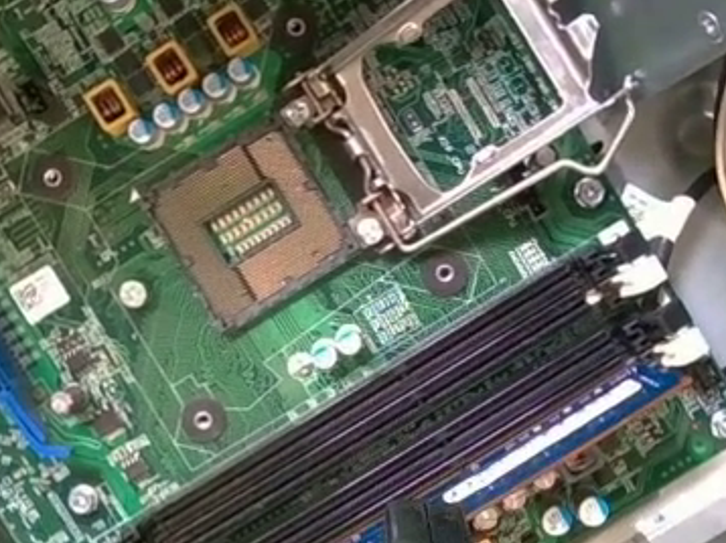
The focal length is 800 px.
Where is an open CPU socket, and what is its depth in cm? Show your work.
Position in the image: (250, 229)
Opposite edges: (191, 274), (596, 24)
Apparent span = √((596 − 191)² + (274 − 24)²) = 476 px
Actual span ≈ 11.6 cm
Depth = focal length × actual span / apparent span = 800 × 11.6 / 476 = 19.5 cm
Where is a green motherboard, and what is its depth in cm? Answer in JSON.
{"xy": [86, 323], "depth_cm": 21.2}
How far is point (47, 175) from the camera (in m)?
0.209
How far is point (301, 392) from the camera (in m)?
0.213
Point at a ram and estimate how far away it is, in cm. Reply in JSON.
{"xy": [560, 448], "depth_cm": 18.2}
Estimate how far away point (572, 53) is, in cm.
18.4
